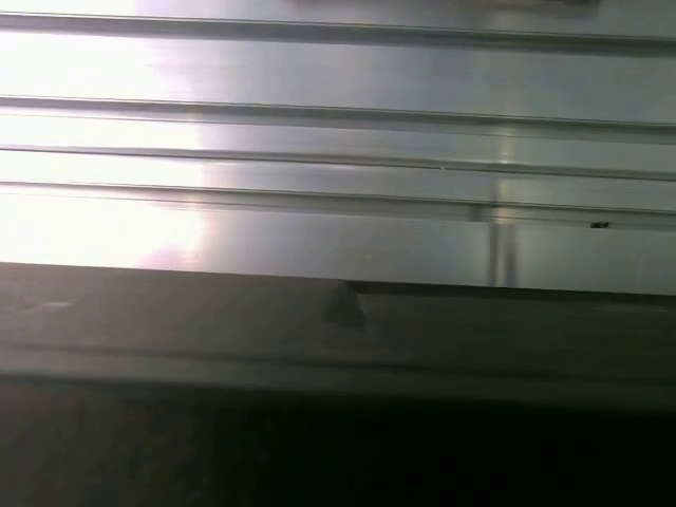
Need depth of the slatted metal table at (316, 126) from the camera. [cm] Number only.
19.7
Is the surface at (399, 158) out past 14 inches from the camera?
no
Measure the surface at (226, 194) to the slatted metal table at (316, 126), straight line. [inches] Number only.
2.2
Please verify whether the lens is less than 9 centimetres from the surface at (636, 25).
no
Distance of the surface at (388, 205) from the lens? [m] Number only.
0.212
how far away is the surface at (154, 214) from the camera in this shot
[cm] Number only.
21.0
